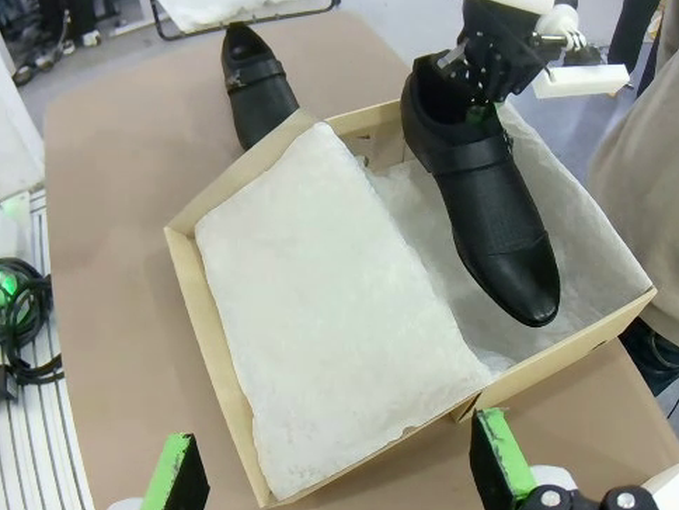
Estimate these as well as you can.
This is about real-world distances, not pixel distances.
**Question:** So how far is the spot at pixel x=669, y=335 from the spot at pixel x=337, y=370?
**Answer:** About 0.475 m, straight-line.

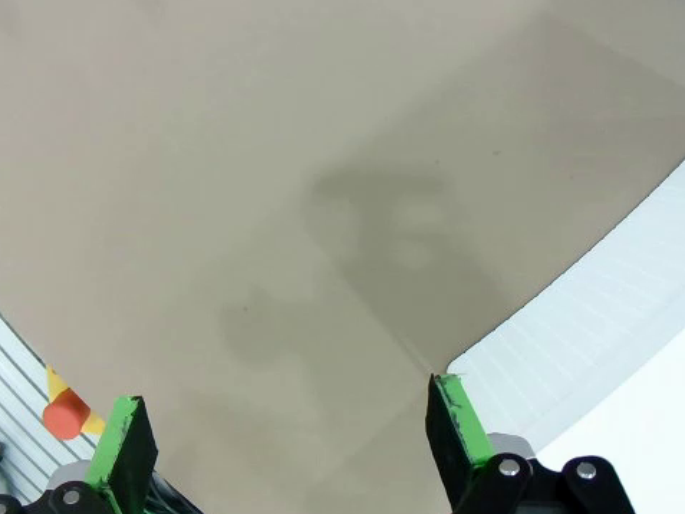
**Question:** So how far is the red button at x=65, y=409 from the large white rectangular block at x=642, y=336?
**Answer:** About 0.427 m, straight-line.

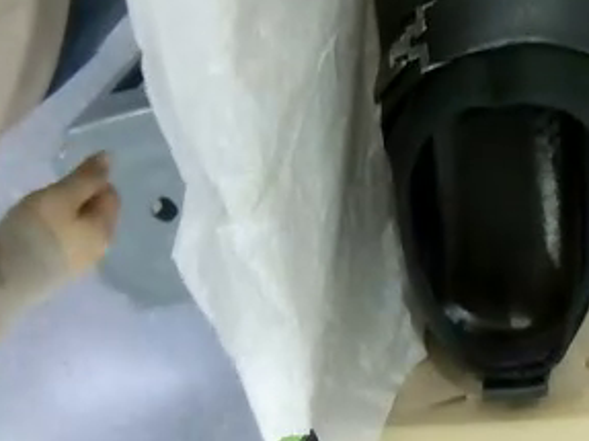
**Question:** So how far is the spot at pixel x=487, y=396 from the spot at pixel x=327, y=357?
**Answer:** About 0.058 m, straight-line.

